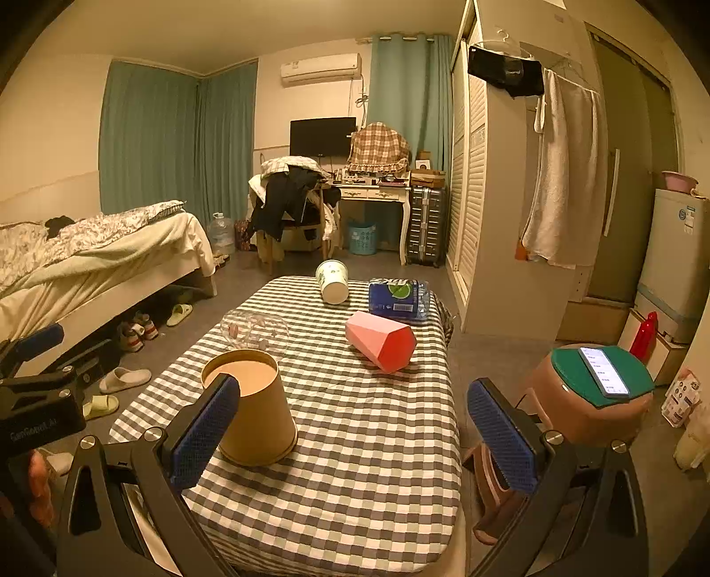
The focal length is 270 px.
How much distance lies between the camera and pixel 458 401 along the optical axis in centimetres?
95.5

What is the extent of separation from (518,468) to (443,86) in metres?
3.051

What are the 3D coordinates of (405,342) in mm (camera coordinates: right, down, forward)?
(66, 58, 351)

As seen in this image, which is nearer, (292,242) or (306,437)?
(306,437)

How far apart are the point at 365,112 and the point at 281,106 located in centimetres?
101.3

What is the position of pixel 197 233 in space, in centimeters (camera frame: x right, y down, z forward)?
(-99.6, -40.8, 149.6)

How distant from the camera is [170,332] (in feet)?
4.297

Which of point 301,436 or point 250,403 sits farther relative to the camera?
point 301,436

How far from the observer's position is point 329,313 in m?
0.515

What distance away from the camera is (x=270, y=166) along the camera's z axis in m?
1.654

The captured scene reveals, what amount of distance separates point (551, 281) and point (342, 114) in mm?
2519

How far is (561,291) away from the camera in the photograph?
1.175 meters

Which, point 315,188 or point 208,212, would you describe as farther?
point 208,212

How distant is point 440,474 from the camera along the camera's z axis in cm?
20.9

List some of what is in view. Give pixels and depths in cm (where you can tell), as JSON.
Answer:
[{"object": "clear glass cup", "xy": [254, 331]}, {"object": "phone", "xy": [604, 371]}, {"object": "white printed cup", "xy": [333, 281], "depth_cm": 53.4}, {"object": "pink faceted cup", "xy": [380, 340], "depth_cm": 33.6}]

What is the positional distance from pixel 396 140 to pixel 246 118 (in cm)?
190.0

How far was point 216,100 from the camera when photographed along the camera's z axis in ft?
8.456

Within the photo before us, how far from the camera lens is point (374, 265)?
244.1 centimetres
